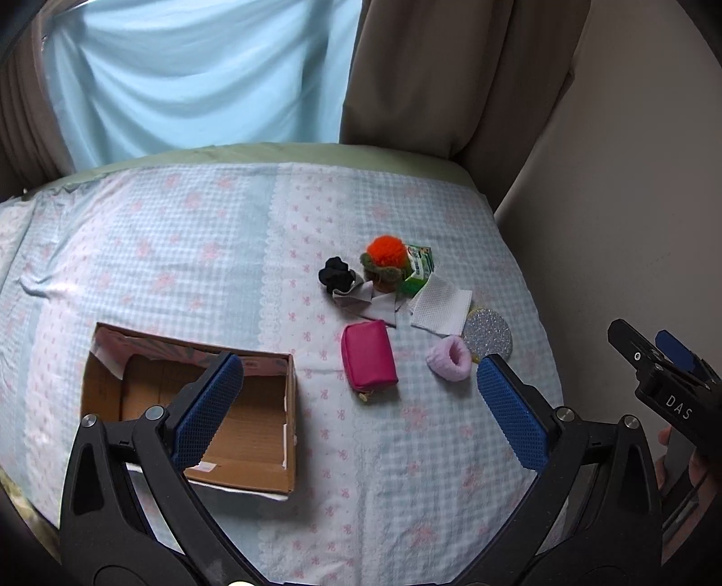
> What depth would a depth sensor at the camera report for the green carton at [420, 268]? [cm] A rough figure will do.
48
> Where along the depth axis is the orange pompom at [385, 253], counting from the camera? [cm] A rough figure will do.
46
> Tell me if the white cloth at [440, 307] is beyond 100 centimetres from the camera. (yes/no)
no
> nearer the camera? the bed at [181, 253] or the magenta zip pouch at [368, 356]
magenta zip pouch
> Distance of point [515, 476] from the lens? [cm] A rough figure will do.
32
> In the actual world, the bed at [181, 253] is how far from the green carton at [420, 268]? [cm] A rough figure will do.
46
